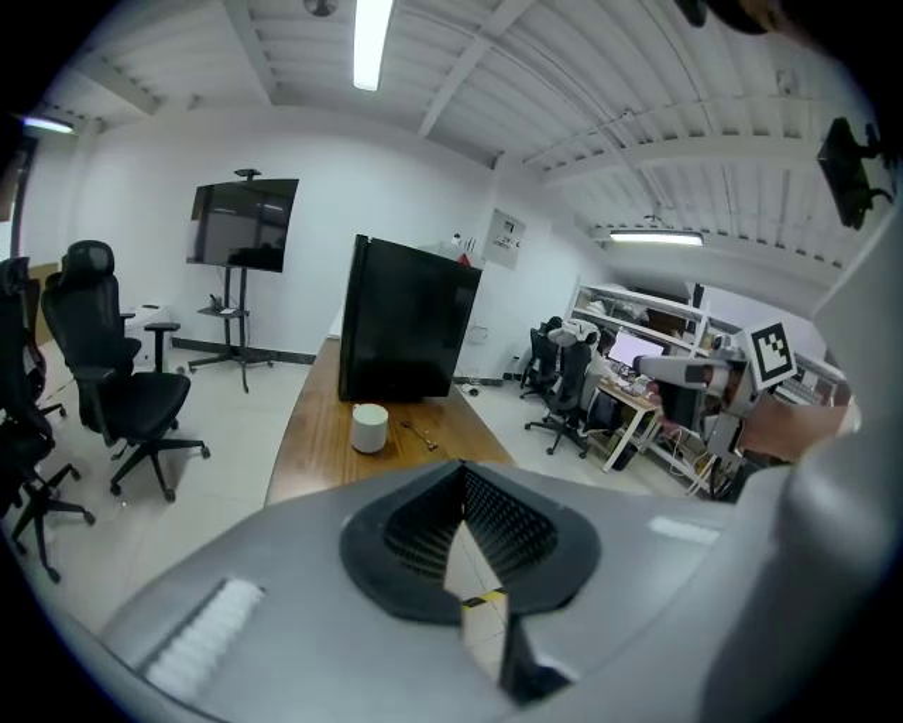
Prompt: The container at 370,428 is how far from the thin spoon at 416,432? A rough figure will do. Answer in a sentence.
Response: The estimated distance from the container at 370,428 to the thin spoon at 416,432 is 7 in.

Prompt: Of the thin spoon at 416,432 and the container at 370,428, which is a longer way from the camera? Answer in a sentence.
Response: Between the thin spoon at 416,432 and the container at 370,428, the greater distance from the camera belongs to the thin spoon.

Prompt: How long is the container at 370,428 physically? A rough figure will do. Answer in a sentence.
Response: From one end to the other, the container at 370,428 is roughly 5 in.

